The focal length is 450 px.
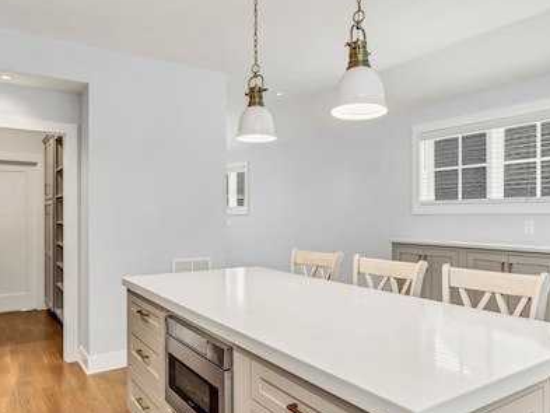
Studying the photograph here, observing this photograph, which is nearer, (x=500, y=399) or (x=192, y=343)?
(x=500, y=399)

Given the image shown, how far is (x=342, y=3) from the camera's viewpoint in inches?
116

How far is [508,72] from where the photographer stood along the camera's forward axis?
142 inches

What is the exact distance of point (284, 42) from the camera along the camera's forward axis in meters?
3.61

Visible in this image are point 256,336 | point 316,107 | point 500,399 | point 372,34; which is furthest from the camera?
point 316,107

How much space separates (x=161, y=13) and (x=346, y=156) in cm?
296

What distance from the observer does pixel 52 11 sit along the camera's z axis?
3039 millimetres

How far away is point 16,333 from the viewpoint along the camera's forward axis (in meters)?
4.58

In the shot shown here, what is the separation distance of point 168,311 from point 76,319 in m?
2.31

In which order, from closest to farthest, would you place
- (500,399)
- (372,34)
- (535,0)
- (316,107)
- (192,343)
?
(500,399)
(192,343)
(535,0)
(372,34)
(316,107)

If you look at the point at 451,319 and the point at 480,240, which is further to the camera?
the point at 480,240

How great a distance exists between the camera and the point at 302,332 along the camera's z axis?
142 cm

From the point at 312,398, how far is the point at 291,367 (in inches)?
3.7

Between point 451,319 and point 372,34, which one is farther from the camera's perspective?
point 372,34

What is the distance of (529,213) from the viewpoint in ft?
11.9

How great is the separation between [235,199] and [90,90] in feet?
15.0

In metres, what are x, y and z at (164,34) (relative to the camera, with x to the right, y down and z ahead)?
(-0.84, -1.31, 3.43)

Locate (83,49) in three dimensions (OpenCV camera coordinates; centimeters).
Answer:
(-156, -127, 364)

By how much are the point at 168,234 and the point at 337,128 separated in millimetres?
2641

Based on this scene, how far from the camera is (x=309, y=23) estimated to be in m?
3.25

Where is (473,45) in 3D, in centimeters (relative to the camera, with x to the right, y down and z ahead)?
(154, -125, 354)

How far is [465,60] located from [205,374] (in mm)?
3263

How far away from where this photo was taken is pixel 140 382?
2.38m
